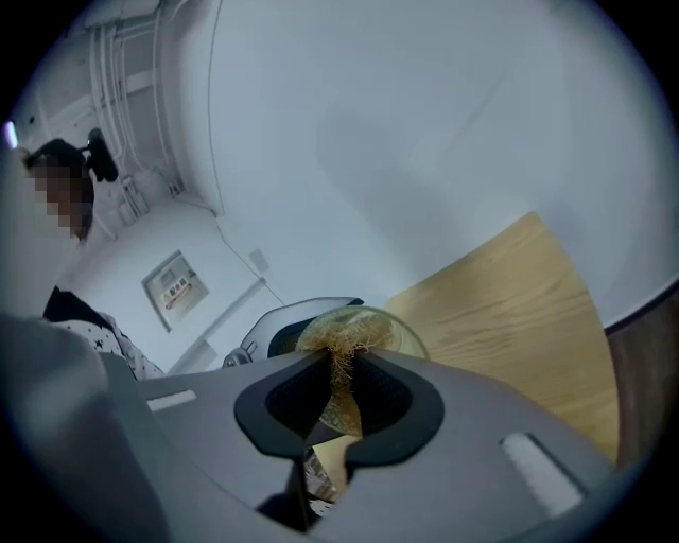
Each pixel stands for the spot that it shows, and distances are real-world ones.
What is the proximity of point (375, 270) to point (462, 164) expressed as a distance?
18.47 inches

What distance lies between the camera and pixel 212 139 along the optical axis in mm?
667

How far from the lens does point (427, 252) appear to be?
0.469m

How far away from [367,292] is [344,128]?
2.147 feet

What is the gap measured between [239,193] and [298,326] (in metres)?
1.083

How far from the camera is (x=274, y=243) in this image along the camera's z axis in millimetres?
984

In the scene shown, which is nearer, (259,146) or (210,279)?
(259,146)

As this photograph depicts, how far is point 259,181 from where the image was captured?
693mm

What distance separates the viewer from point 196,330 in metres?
0.897

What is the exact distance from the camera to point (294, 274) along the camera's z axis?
1091mm

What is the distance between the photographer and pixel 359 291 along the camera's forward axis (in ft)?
2.597

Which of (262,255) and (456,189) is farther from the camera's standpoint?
(262,255)

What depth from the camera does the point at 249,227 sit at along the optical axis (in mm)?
1059

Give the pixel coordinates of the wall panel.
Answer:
(175, 286)

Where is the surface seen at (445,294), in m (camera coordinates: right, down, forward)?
(0.282, 0.074, 0.383)

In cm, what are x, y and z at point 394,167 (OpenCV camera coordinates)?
(14.0, -26.0, 36.5)

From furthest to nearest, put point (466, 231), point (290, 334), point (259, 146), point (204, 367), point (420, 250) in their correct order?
point (204, 367) → point (259, 146) → point (420, 250) → point (466, 231) → point (290, 334)

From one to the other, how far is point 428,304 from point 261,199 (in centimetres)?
89.8
